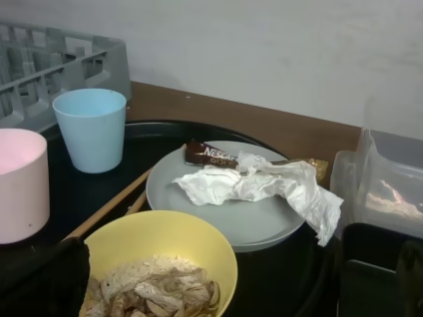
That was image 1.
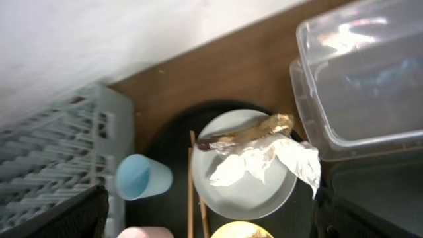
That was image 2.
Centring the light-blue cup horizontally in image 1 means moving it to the right.
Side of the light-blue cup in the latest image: left.
